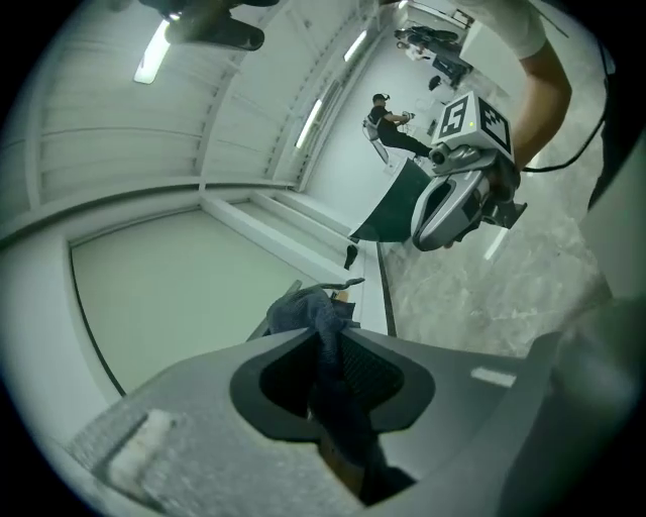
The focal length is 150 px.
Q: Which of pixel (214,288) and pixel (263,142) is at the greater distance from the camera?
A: Pixel (263,142).
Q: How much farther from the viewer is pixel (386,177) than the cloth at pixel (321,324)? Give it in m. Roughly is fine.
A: Roughly 3.6 m.
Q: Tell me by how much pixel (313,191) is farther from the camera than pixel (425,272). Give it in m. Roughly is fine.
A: Roughly 3.2 m.
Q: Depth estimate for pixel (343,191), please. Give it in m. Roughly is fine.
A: Roughly 4.1 m.
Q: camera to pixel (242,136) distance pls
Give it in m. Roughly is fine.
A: Roughly 1.8 m.
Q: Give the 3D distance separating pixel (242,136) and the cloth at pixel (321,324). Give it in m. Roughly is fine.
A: Roughly 2.9 m.
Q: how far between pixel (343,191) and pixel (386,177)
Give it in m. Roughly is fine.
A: Roughly 1.2 m.
